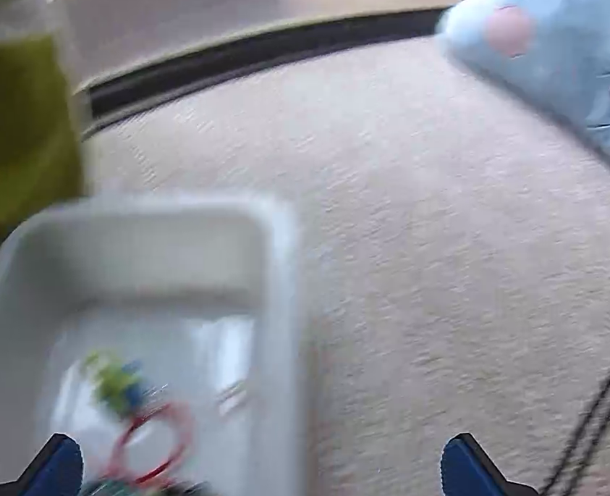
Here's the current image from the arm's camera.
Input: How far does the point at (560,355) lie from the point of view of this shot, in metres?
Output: 0.293
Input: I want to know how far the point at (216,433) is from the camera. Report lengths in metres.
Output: 0.253
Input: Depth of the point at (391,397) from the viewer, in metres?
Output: 0.273
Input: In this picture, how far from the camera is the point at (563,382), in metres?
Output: 0.278
